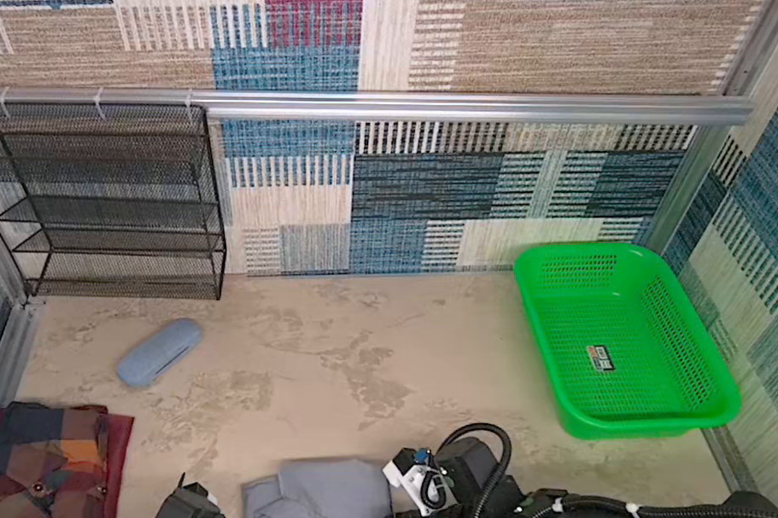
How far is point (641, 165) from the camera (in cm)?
110.2
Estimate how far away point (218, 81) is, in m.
0.963
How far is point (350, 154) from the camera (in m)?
1.078
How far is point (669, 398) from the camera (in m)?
1.053
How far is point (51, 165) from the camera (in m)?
1.056
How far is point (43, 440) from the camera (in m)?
0.933
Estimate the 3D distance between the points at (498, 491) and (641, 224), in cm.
72.7
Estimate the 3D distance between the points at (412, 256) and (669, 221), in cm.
45.9
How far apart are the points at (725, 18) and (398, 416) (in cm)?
73.3
